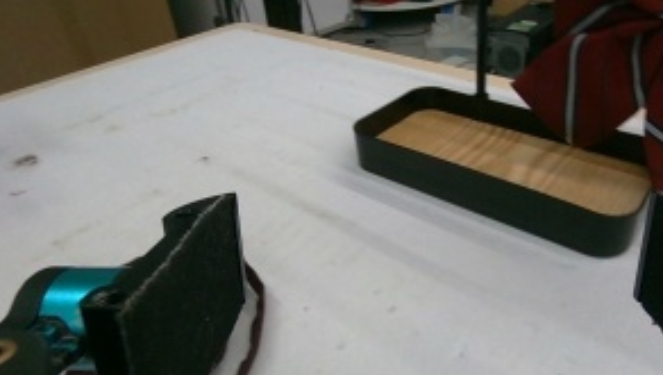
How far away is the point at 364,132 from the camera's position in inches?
14.61

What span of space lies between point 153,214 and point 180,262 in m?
0.289

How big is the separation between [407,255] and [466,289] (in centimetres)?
4.2

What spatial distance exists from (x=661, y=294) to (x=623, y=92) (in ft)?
0.676

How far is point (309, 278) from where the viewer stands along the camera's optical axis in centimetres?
27.6

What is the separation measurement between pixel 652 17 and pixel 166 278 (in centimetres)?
25.2

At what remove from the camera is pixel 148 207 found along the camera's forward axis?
0.357 metres

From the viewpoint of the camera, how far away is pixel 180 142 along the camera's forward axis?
17.36 inches

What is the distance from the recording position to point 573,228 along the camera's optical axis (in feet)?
0.849

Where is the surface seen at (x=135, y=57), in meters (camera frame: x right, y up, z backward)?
(-0.267, 0.178, -0.717)

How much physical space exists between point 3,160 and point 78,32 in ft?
5.381

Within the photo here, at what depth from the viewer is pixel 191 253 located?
80mm

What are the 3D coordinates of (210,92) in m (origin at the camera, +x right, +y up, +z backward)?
(-0.125, 0.099, -0.536)

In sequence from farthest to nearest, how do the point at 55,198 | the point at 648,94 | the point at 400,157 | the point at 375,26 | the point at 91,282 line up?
1. the point at 375,26
2. the point at 55,198
3. the point at 400,157
4. the point at 648,94
5. the point at 91,282

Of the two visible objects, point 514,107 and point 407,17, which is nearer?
point 514,107

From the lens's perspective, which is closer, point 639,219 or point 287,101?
point 639,219

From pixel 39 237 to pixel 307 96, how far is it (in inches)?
10.05

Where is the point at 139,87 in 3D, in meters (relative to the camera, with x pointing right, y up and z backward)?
(-0.207, 0.109, -0.567)

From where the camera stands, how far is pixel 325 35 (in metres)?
2.688

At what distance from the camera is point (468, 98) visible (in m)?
0.386

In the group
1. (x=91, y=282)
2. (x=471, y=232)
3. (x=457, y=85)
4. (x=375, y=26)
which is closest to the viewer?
(x=91, y=282)

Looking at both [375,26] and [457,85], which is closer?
[457,85]

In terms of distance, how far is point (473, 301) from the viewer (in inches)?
9.68
